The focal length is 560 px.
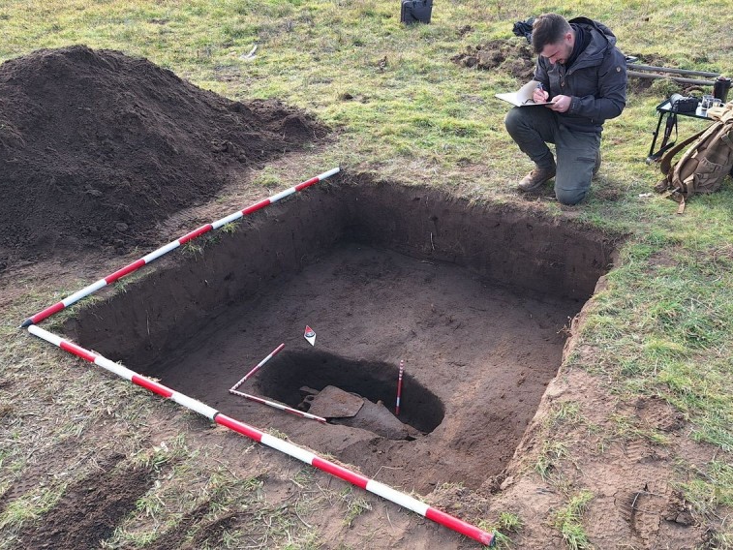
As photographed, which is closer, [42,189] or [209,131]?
[42,189]

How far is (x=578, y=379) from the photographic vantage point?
11.9ft

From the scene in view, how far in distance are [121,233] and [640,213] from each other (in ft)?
16.1

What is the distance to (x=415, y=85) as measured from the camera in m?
8.69

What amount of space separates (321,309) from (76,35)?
9.46 meters

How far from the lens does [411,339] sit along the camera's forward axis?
5312mm

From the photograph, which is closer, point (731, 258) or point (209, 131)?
point (731, 258)

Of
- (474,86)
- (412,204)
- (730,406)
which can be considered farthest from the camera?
(474,86)

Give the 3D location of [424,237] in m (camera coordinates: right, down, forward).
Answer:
(0.64, -0.41, 6.15)

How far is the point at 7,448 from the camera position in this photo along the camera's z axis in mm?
3237

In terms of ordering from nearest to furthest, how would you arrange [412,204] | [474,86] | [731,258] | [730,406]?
1. [730,406]
2. [731,258]
3. [412,204]
4. [474,86]

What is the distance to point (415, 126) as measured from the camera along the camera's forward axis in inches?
286

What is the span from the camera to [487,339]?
17.1ft

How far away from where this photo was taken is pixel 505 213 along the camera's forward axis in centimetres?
555

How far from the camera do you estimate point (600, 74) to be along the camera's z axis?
4.98 m

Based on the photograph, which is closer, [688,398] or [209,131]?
[688,398]

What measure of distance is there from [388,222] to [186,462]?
3793 millimetres

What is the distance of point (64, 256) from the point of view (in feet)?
16.6

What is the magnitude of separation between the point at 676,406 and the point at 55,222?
528cm

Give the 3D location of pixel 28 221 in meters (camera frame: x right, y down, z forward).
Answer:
(-3.17, -0.50, 5.21)

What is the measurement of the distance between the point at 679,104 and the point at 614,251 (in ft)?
6.91

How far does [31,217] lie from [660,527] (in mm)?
5516

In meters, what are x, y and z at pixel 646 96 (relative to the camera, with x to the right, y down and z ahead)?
(3.94, -2.51, 7.87)
